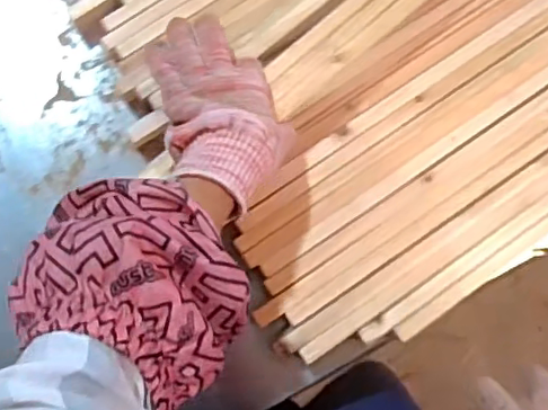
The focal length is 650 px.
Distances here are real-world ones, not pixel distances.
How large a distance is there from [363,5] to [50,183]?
33.2cm

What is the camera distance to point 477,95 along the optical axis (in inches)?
24.51

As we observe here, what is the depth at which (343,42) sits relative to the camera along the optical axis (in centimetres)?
55.7

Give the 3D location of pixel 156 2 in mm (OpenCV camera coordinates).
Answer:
(-112, -192, 587)

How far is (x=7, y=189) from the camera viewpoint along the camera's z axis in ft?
1.93

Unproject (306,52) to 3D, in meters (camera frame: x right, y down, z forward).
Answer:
(0.026, -0.131, 0.547)

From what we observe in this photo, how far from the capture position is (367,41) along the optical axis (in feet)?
1.86

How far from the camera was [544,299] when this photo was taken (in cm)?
136.5

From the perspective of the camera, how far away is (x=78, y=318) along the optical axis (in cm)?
33.0

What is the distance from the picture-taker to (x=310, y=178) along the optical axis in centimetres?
59.0

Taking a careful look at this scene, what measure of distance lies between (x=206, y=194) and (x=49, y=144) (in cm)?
23.6

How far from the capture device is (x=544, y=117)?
625mm

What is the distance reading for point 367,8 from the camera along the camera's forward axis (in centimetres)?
56.4

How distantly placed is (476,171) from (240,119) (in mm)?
249

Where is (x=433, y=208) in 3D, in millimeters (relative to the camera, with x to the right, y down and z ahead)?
(138, 0, 602)
